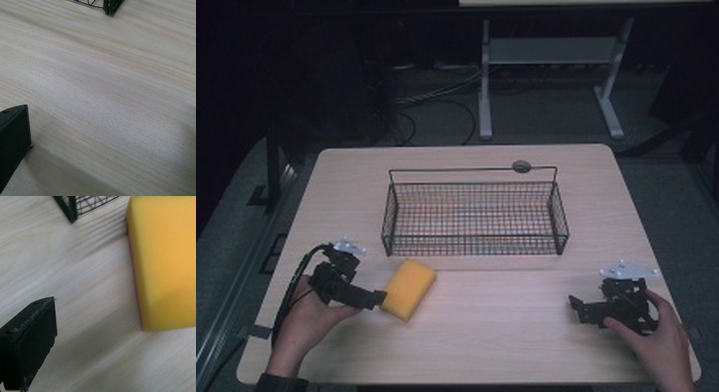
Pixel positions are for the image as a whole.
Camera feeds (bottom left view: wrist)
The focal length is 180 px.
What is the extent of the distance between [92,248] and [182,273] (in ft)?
0.26

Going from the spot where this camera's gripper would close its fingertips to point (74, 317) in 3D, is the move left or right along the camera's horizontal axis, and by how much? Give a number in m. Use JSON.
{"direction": "left", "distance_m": 0.038}

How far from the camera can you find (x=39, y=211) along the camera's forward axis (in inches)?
6.56

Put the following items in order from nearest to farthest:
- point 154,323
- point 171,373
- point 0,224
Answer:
1. point 154,323
2. point 171,373
3. point 0,224

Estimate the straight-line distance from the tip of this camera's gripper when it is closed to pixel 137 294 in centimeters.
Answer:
3.8

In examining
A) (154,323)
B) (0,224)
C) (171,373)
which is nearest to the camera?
(154,323)

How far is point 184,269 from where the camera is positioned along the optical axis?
127 millimetres

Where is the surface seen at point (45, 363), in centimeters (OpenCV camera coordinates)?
(-4.0, 5.4, 14.1)

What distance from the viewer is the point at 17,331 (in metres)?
0.07

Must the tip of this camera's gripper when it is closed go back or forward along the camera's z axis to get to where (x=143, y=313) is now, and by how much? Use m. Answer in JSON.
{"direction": "forward", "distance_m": 0.020}

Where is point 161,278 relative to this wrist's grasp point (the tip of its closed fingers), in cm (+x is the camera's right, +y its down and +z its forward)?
(2.6, -1.9, 1.3)

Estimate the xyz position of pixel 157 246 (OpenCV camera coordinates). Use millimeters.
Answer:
(45, -36, 130)

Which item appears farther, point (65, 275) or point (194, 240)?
point (65, 275)

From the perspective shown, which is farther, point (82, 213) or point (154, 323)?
point (82, 213)

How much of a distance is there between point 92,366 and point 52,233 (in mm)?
119

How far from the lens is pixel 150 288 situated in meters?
0.12

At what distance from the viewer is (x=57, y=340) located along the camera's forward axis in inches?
5.69

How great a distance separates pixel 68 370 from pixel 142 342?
63 mm

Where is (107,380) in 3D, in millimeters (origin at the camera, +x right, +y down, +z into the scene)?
(8, 68, 138)

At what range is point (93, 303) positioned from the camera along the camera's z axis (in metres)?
0.15

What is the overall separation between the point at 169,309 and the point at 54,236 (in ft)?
0.38

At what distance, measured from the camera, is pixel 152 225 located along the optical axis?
134 mm

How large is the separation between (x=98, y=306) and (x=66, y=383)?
0.06 meters

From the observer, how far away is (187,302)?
0.399 feet

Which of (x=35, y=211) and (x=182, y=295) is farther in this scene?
(x=35, y=211)

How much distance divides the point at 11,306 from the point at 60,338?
48mm

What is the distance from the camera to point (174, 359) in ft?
0.46
